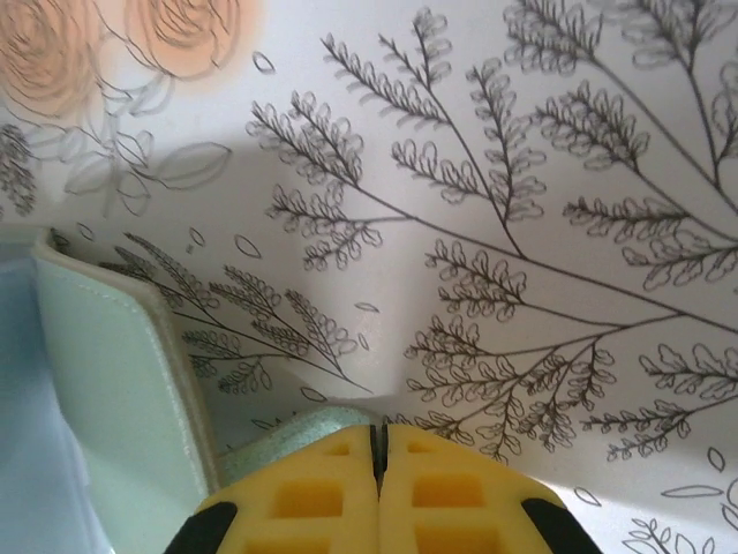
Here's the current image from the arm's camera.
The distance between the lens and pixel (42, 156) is 10.9 centimeters.
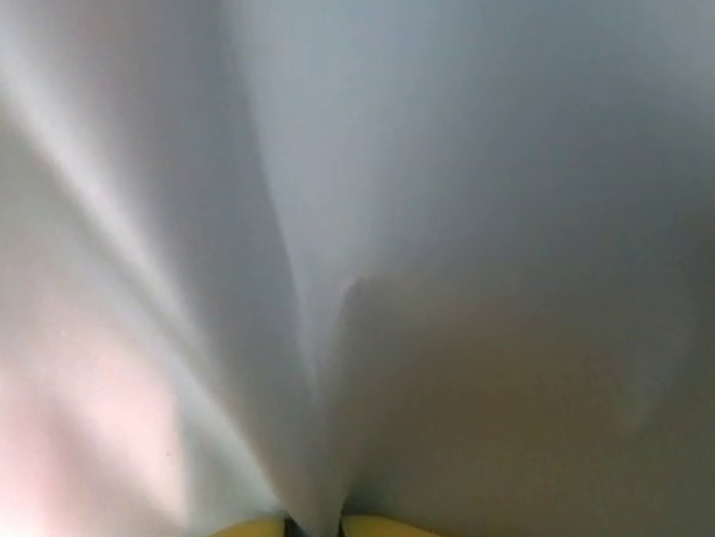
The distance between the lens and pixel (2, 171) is 8.8 centimeters.
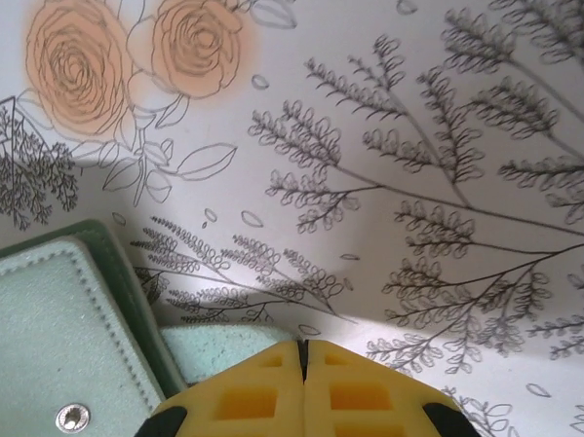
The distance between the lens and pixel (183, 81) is 10.3 centimeters.
